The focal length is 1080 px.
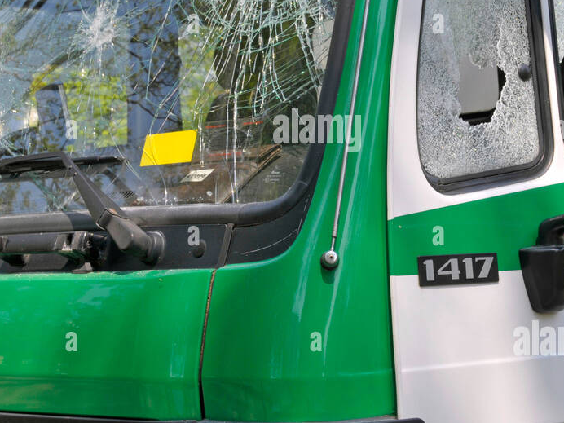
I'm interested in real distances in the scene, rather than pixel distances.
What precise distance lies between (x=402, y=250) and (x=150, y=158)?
673 millimetres

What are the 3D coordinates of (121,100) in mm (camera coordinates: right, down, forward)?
(-400, -276, 2699)

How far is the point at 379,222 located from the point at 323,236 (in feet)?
0.43

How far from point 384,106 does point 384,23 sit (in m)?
0.19

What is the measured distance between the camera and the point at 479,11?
2540 millimetres

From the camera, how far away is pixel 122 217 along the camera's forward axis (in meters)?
2.43

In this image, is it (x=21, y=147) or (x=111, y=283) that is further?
(x=21, y=147)

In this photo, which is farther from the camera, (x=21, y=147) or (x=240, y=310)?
(x=21, y=147)

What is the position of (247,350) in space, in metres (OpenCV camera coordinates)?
(-0.07, 0.28, 2.21)

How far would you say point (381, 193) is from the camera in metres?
2.27

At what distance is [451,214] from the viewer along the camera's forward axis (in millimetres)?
2353

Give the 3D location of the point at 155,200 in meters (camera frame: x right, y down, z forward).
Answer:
(-0.29, -0.02, 2.52)

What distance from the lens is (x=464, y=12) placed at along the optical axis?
2510 mm

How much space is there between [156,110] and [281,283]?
0.66 metres

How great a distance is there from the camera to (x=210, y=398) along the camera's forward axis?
2247 millimetres

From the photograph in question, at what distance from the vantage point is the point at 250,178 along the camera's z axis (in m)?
2.41

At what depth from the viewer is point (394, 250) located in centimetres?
226

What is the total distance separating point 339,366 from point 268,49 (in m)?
0.77

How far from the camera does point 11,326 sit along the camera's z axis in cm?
253

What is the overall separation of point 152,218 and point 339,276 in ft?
1.64
